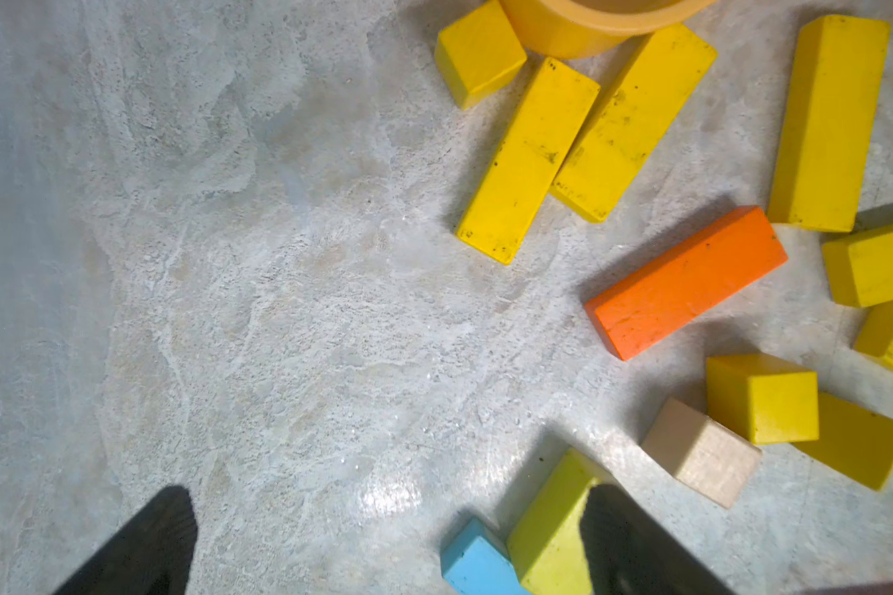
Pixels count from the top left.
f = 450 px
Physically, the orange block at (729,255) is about 9.2 cm in length.
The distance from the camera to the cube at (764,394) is 19.5 cm.
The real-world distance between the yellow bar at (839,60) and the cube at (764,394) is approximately 14.6 cm.
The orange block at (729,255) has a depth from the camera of 20.8 cm.
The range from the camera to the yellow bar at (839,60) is 20.3 cm.
